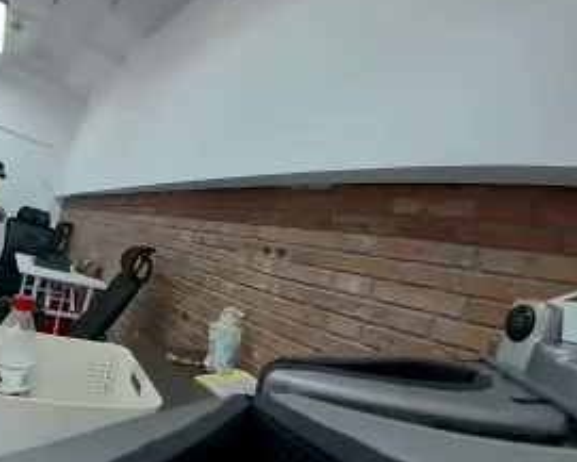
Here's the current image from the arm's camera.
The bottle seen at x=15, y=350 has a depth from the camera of 13.5in.
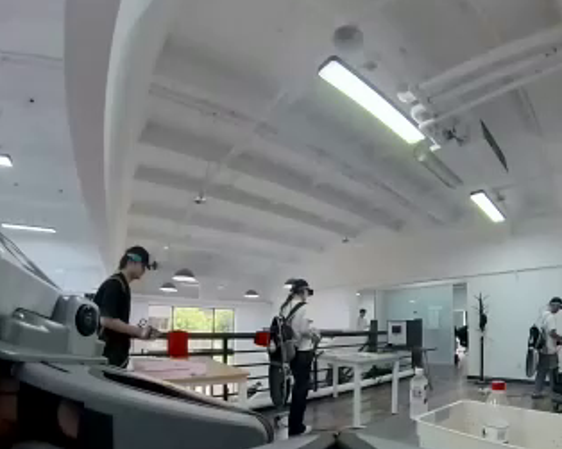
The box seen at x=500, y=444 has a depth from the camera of 10.5in.
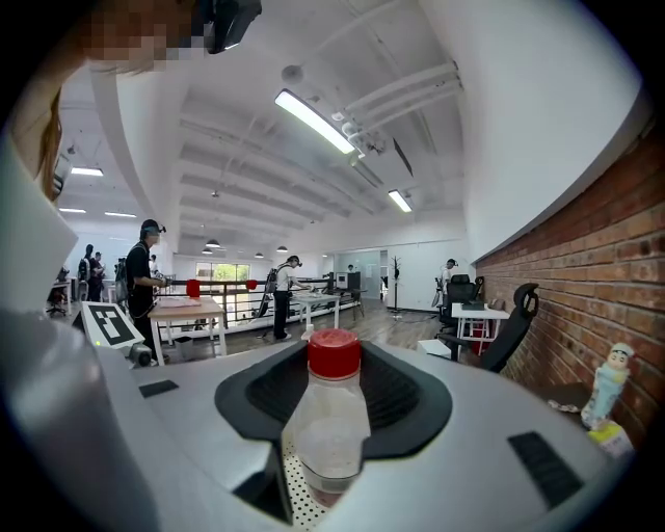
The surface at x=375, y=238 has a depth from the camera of 212.7in.
